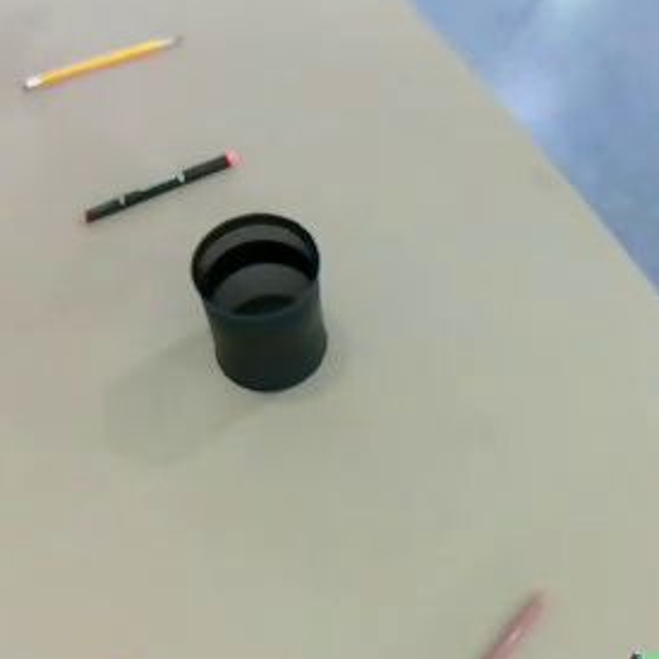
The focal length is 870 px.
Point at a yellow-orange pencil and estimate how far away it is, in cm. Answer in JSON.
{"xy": [152, 44], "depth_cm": 76.3}
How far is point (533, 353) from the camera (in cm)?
62.5
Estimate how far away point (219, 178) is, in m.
0.692
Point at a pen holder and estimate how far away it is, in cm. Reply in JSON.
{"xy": [260, 260], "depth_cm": 58.3}
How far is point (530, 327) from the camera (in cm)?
63.5
